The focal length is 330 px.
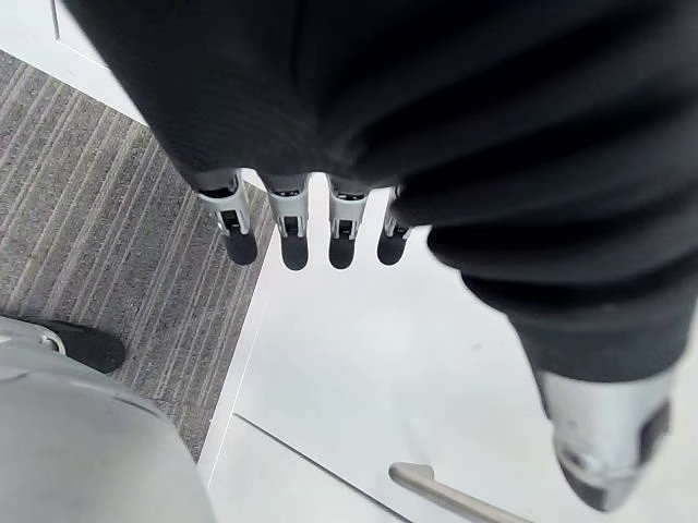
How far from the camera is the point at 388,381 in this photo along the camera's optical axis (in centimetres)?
25.8

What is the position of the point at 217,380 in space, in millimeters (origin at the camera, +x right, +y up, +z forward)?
(-246, -194, 572)

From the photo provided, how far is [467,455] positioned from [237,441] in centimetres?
43.9

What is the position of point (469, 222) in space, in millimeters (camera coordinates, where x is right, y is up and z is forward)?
(23, 10, 68)

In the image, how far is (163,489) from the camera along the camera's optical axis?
14.7 cm

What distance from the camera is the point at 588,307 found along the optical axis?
62 millimetres

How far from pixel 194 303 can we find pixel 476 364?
512 mm

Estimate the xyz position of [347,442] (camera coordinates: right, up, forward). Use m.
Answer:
(-0.009, -0.149, 0.281)

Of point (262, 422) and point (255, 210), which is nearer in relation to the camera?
point (262, 422)

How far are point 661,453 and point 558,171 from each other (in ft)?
0.419

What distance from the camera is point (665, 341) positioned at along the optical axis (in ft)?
0.214

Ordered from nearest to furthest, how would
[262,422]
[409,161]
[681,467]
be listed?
[409,161] < [681,467] < [262,422]

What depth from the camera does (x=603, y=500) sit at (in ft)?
0.301

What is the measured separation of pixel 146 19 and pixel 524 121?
5.8cm

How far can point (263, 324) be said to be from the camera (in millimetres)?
575

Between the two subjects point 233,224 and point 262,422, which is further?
point 262,422

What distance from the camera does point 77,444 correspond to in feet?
0.452

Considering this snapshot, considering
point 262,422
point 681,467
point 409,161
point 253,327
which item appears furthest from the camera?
point 253,327

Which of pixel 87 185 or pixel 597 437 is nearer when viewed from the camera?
pixel 597 437

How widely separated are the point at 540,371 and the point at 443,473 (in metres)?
0.145

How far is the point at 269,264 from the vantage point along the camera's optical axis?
0.628 m

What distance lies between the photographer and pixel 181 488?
160 mm

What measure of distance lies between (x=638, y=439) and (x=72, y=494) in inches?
7.11
